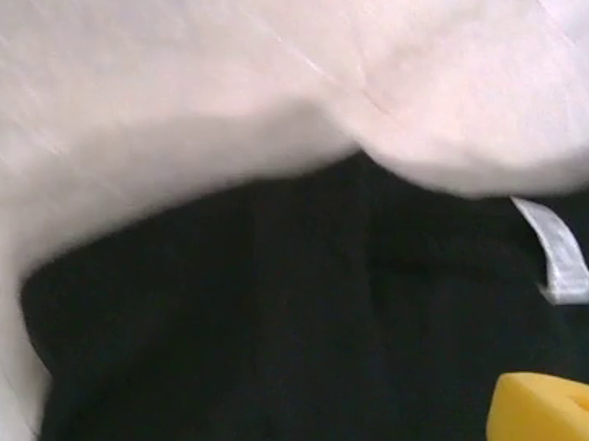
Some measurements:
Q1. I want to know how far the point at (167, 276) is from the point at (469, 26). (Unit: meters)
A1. It comes to 0.120 m.

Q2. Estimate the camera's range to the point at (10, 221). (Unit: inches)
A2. It's 5.2 in away.

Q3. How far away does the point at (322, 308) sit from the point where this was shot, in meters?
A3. 0.151 m, roughly.

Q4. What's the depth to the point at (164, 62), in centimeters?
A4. Estimated at 14.7 cm.

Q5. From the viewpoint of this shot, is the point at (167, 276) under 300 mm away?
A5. Yep

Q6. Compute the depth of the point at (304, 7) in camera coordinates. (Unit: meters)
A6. 0.165 m.

